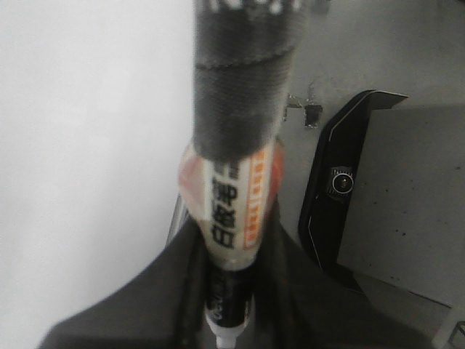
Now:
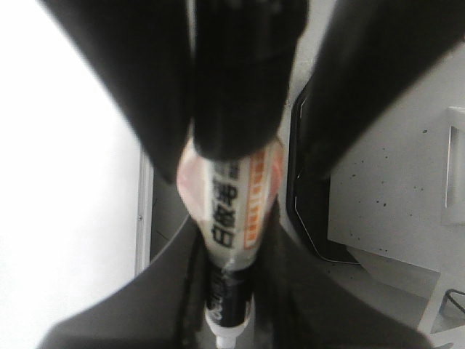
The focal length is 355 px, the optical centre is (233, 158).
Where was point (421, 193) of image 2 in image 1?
[444, 227]
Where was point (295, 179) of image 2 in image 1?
[312, 200]
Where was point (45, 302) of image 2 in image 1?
[89, 248]
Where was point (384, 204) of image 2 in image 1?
[403, 234]
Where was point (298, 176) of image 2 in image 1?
[316, 197]
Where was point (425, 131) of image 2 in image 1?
[458, 167]
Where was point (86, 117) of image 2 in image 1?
[155, 88]
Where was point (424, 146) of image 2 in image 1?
[454, 181]
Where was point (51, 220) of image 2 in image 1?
[110, 174]
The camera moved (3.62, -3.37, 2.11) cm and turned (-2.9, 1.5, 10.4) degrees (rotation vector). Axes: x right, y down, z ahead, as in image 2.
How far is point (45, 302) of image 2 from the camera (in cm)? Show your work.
Same point in image 1: (89, 248)
Lens distortion: small
Corrected for the turn = (89, 248) rotated by (2.9, -1.5, -10.4) degrees = (97, 255)
Parallax in x = 97 - 45 = 52 px
Pixels from centre = 97 - 233 = -136 px
Depth = (focal length · move right - pixels from centre · move ahead) / parallax = (355 · 3.62 - (-136) · 2.11) / 52 = (1285.1 - (-286.96)) / 52 = 1572.06 / 52 = 30.2 cm
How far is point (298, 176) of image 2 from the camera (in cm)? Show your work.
Same point in image 1: (316, 197)
Lens distortion: small
Corrected for the turn = (316, 197) rotated by (2.9, -1.5, -10.4) degrees = (310, 164)
Parallax in x = 310 - 298 = 12 px
Pixels from centre = 310 - 233 = 77 px
Depth = (focal length · move right - pixels from centre · move ahead) / parallax = (355 · 3.62 - 77 · 2.11) / 12 = (1285.1 - 162.47) / 12 = 1122.63 / 12 = 93.6 cm
